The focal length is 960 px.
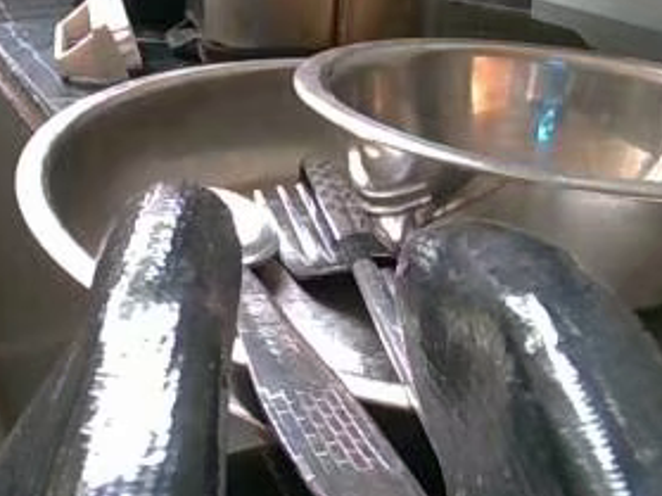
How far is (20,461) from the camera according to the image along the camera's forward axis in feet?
0.200

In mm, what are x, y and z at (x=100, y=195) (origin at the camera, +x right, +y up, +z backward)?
(-57, 13, -227)

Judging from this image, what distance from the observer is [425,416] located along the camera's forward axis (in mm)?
96

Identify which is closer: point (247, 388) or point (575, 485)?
point (575, 485)

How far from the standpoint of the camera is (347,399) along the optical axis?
0.478ft

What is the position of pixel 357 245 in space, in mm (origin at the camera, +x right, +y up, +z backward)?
(6, 1, -222)

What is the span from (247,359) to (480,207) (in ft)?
0.215

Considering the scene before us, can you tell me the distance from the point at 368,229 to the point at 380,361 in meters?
0.032

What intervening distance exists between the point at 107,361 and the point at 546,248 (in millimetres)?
41

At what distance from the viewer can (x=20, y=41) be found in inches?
17.50

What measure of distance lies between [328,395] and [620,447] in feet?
0.278

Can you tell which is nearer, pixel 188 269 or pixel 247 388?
pixel 188 269

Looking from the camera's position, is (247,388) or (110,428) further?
(247,388)

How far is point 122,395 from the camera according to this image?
6.3cm

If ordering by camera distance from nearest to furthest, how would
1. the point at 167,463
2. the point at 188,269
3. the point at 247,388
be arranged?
the point at 167,463 → the point at 188,269 → the point at 247,388

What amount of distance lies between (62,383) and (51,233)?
0.110 metres

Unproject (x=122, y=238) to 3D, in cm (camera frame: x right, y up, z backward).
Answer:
(-2.0, 0.1, -9.0)

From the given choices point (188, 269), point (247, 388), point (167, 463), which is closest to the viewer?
point (167, 463)

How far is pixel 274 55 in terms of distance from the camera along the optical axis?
41.8 cm

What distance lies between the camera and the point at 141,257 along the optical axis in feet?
0.270

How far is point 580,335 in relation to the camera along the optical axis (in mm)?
74

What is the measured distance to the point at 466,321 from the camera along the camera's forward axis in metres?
0.084

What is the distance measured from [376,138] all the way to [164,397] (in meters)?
0.145
